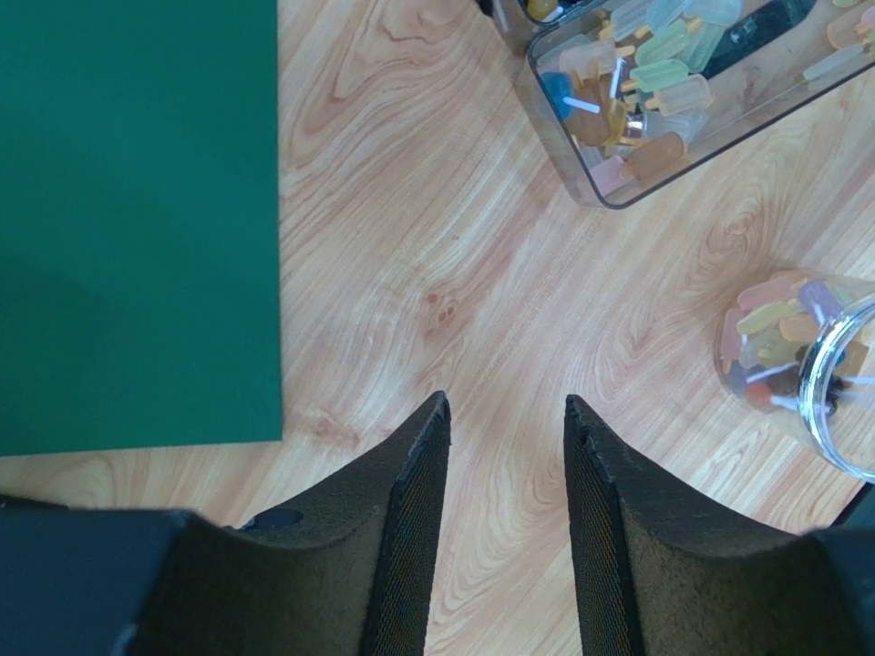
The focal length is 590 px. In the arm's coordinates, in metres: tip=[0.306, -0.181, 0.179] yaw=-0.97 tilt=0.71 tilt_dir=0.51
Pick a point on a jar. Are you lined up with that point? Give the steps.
Jar: at (839, 343)
Spot straight below the gripper: (486, 315)
Offset right in the image ≈ 0.141 m
Offset up in the image ≈ 0.000 m
Image right, in the arm's axes = (cos(yaw), sin(yaw)) = (cos(-0.97), sin(-0.97)) = (0.565, -0.825)
Image up, in the arm's axes = (-sin(yaw), cos(yaw)) = (0.825, 0.565)
Move = offset right · image right + offset up · image up = 0.141 · (0.565, -0.825) + 0.000 · (0.825, 0.565) = (0.080, -0.116) m
New position = tip + move = (0.306, -0.181) + (0.080, -0.116) = (0.386, -0.297) m
Distance to move = √(0.080² + (-0.116)²) = 0.141 m
Lined up (within 0.02 m)? 0.141 ≥ 0.02, so no
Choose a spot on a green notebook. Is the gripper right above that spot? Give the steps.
Green notebook: at (97, 112)
Spot straight below the gripper: (486, 315)
Offset right in the image ≈ -0.182 m
Offset up in the image ≈ 0.099 m
Image right, in the arm's axes = (cos(yaw), sin(yaw)) = (cos(-0.97), sin(-0.97)) = (0.565, -0.825)
Image up, in the arm's axes = (-sin(yaw), cos(yaw)) = (0.825, 0.565)
Move = offset right · image right + offset up · image up = -0.182 · (0.565, -0.825) + 0.099 · (0.825, 0.565) = (-0.021, 0.206) m
New position = tip + move = (0.306, -0.181) + (-0.021, 0.206) = (0.285, 0.025) m
Distance to move = √((-0.021)² + 0.206²) = 0.207 m
Lined up (within 0.02 m)? 0.207 ≥ 0.02, so no
